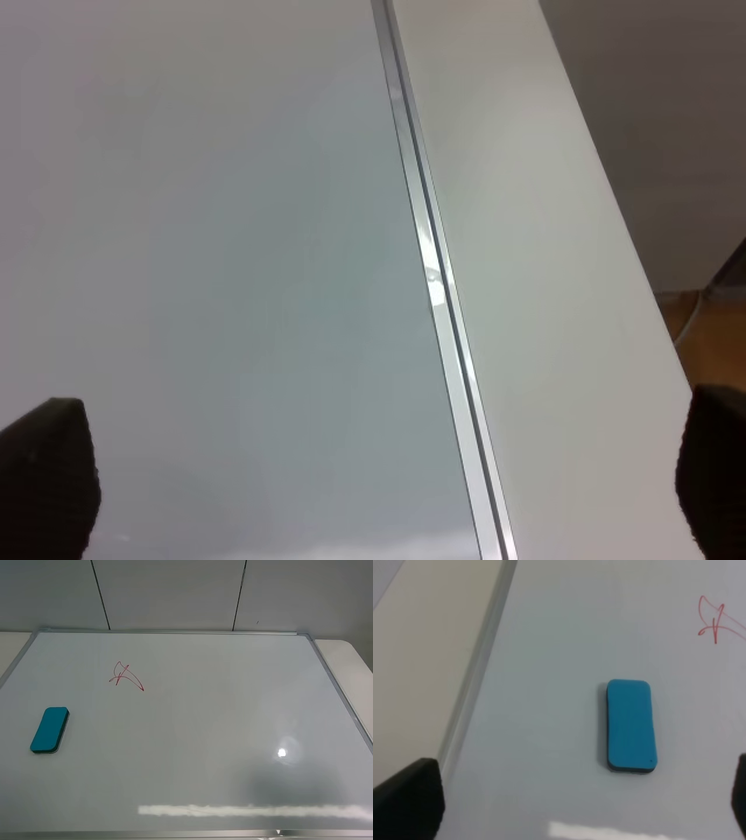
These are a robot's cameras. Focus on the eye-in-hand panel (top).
the tabletop at (524, 292) further from lens than the surface at (215, 416)
Return a boolean.
true
the camera and the whiteboard at (187, 234) more than 23cm apart? Return a boolean.
true
Check whether the surface at (58, 147) lies at a greater depth than the surface at (630, 134). Return a boolean.
false
Let me know the depth of the surface at (122, 57). I need it in centimetres. Roughly is fine.
~56cm
the depth at the surface at (317, 108)? I need it in centimetres. Roughly is fine.
~54cm
Is the surface at (275, 236) farther from the camera than the surface at (714, 78)? Return a boolean.
false
